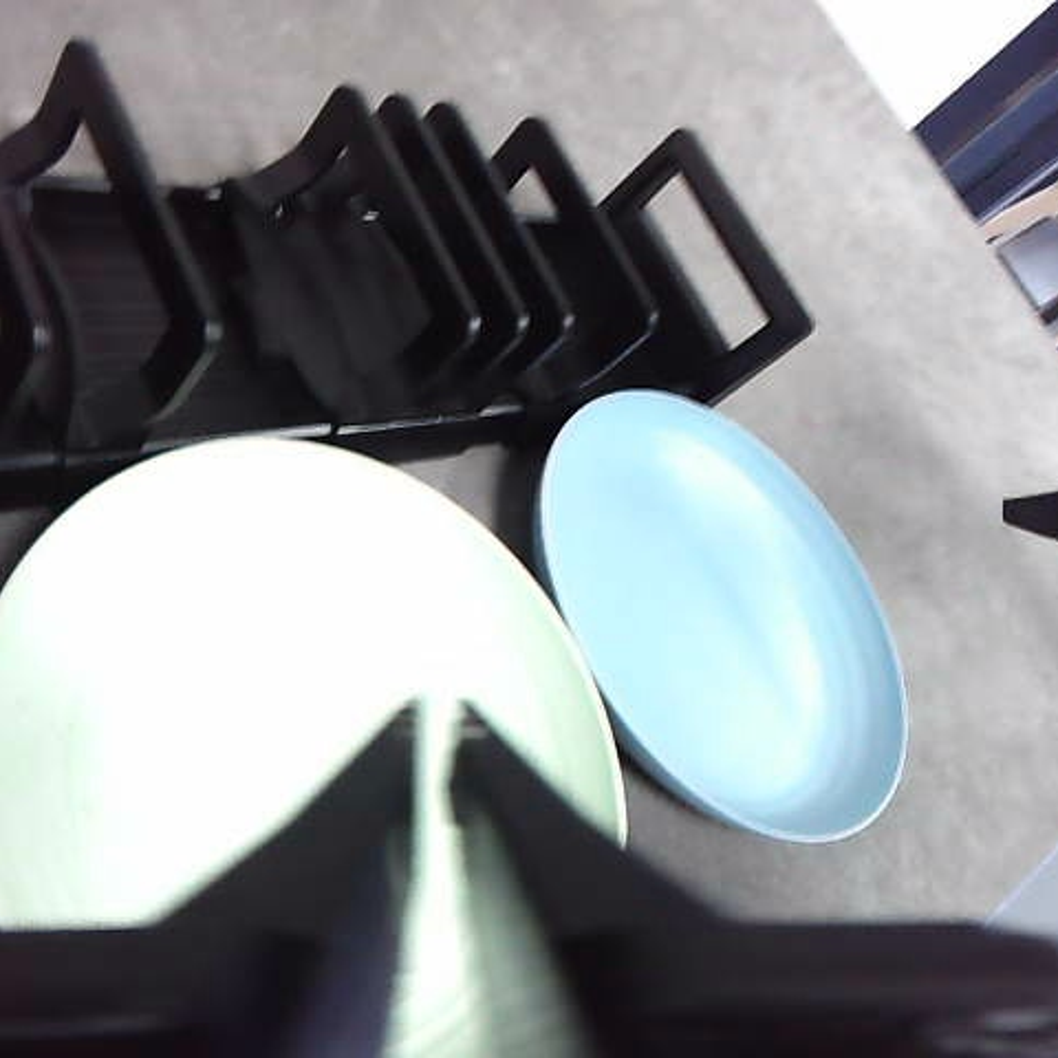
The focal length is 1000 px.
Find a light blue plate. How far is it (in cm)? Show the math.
Pixel: (717, 600)
Endpoints: (621, 394), (828, 839)
Size in pixels = √((828 − 621)² + (839 − 394)²) = 491 px
Physical size ≈ 19.7 cm
Distance = focal length × physical size ÷ size in pixels = 1000 × 19.7 ÷ 491 = 40.1 cm
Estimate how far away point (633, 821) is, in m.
0.361
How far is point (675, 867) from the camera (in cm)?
36.0
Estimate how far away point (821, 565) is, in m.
0.481
